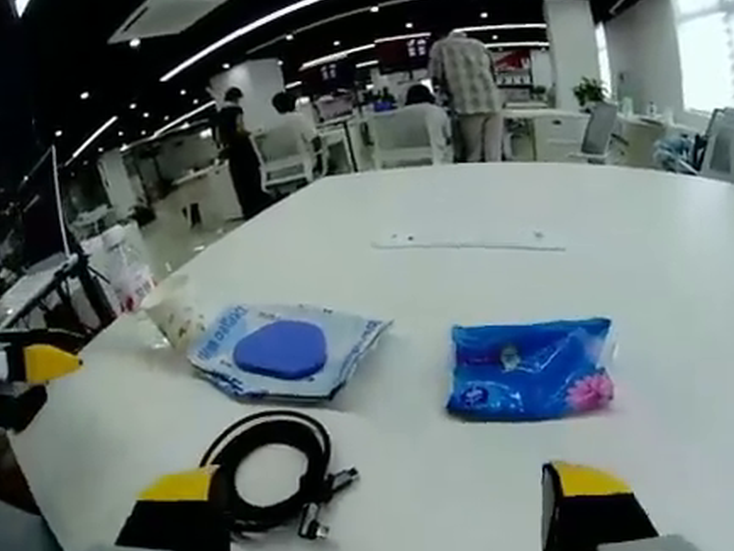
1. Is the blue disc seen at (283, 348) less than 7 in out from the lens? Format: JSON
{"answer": false}
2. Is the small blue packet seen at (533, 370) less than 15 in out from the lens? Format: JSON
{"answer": true}
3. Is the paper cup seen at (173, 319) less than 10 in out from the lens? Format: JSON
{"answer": false}
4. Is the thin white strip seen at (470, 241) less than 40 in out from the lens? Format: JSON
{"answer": true}
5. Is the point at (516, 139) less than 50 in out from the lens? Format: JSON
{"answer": false}
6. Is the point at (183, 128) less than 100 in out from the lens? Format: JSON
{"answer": false}
